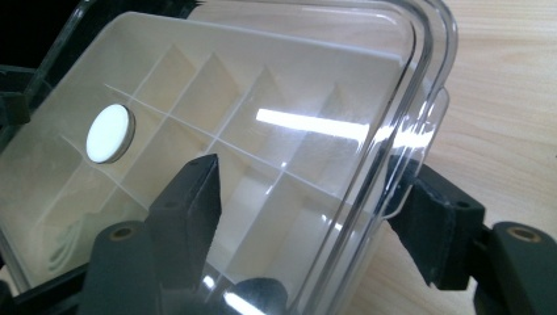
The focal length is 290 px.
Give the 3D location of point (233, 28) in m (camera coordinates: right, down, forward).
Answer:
(-0.030, -0.086, 0.190)

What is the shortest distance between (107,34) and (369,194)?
29.0 cm

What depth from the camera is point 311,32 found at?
27.5 centimetres

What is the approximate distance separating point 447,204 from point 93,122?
0.290m

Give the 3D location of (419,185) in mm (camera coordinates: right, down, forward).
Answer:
(40, 8, 80)

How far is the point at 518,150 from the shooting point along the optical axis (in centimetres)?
16.6

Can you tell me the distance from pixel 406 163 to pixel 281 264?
0.127m

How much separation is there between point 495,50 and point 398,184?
18.0 cm

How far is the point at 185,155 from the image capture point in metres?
0.242

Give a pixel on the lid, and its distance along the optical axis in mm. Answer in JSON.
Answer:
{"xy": [263, 99], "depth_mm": 211}

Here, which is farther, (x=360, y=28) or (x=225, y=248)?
(x=360, y=28)

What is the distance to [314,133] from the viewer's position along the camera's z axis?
0.570 feet

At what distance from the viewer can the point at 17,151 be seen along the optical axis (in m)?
0.244

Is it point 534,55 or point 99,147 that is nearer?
point 534,55

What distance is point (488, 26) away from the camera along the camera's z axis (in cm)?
20.6

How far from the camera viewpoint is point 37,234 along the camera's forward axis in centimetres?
20.9

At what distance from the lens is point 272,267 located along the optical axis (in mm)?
187

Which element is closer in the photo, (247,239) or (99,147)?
(247,239)
